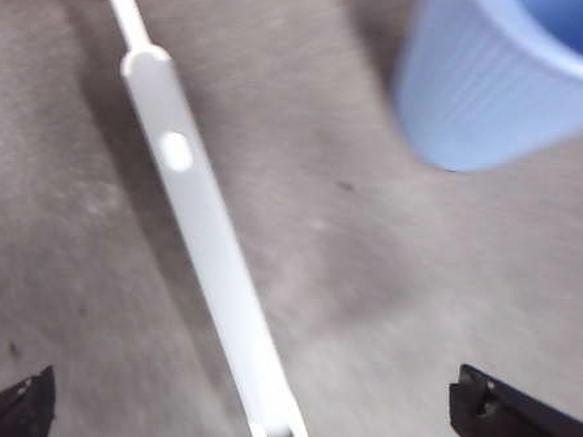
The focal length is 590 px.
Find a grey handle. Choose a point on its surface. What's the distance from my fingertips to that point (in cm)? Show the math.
Where the fingertips would meet: at (255, 387), depth ≈ 13.3 cm
Grey handle: at (208, 255), depth ≈ 22.0 cm
Ahead = object depth − fingertip depth = 22.0 − 13.3 = 8.7 cm
Right of the fingertips ≈ -1.8 cm
Down from the fingertips ≈ -3.2 cm
Total distance = √(ahead² + right² + down²) = √(8.7² + (-1.8)² + (-3.2)²) = 9.4 cm
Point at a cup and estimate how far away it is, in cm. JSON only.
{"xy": [521, 60], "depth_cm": 15.2}
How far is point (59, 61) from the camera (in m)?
0.25
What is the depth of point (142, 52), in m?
0.23
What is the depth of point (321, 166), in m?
0.25
